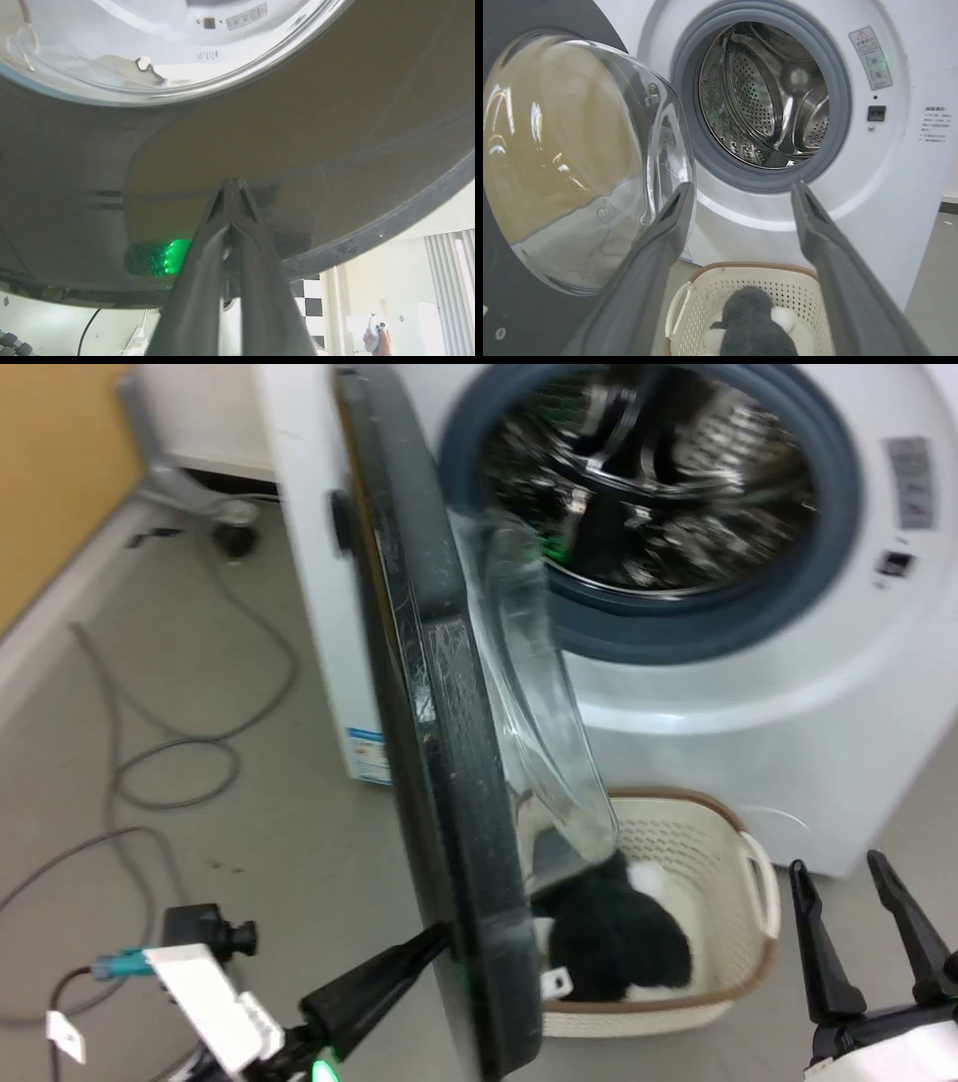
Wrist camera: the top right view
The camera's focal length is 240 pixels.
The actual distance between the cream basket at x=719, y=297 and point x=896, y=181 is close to 45.0 cm.
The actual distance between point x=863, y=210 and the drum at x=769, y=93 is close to 50.4 cm.
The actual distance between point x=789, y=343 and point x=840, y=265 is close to 46.4 cm.
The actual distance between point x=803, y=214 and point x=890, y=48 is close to 30.7 cm.
